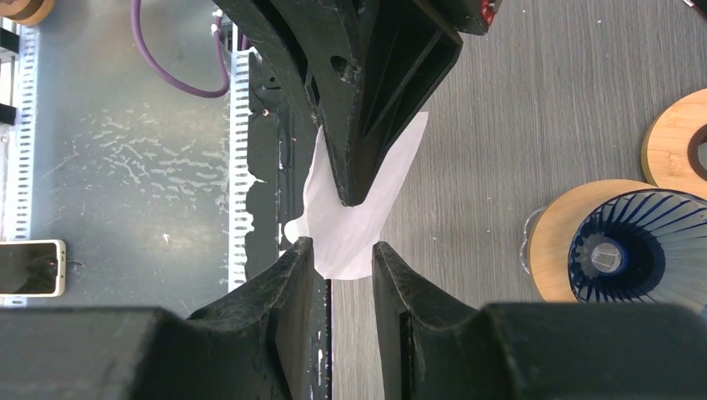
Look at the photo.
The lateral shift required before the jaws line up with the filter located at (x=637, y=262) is 22 cm right.
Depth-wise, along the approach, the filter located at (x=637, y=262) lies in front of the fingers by 6 cm.
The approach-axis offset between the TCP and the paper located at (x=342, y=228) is 2 cm.
